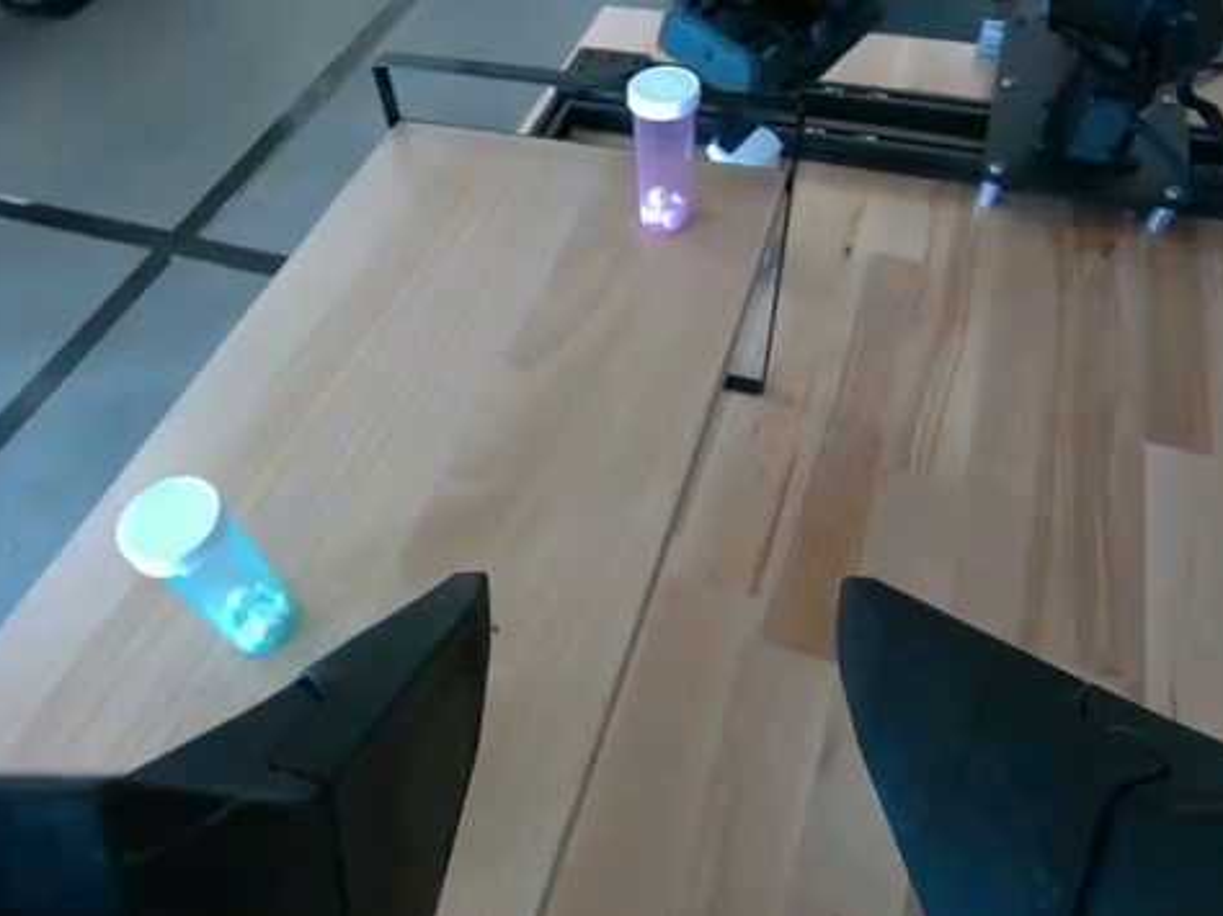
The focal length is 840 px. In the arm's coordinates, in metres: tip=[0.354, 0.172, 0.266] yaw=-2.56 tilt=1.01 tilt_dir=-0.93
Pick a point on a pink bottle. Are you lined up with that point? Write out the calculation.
Pink bottle: pixel (664, 89)
Where the gripper would land, going straight down: below the image
Gap right in the image ≈ 0.005 m
Gap up in the image ≈ 0.261 m
Image right, in the arm's axes = (cos(yaw), sin(yaw)) = (cos(-2.56), sin(-2.56)) = (-0.836, -0.549)
Image up, in the arm's axes = (-sin(yaw), cos(yaw)) = (0.549, -0.836)
Move = gap right * image right + gap up * image up = 0.005 * (-0.836, -0.549) + 0.261 * (0.549, -0.836) = (0.139, -0.221) m
New position = tip + move = (0.354, 0.172) + (0.139, -0.221) = (0.493, -0.049) m
Distance to move = sqrt(0.139^2 + (-0.221)^2) = 0.261 m
Lined up (within 0.02 m)? 0.261 >= 0.02, so no
